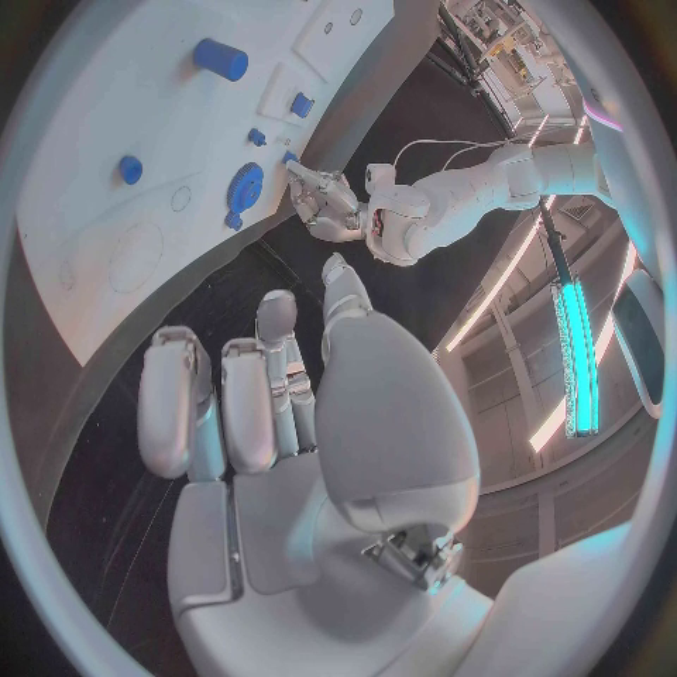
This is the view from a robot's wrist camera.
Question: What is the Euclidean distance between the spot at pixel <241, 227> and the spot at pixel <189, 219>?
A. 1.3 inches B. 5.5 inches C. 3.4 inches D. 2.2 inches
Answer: B

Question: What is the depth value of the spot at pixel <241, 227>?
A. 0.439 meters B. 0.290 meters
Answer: B

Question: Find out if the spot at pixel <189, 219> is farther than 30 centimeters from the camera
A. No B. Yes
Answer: A

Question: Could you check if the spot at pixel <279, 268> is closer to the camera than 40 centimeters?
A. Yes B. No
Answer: B

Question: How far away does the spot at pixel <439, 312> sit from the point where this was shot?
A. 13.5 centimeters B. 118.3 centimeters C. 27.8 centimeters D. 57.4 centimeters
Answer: B

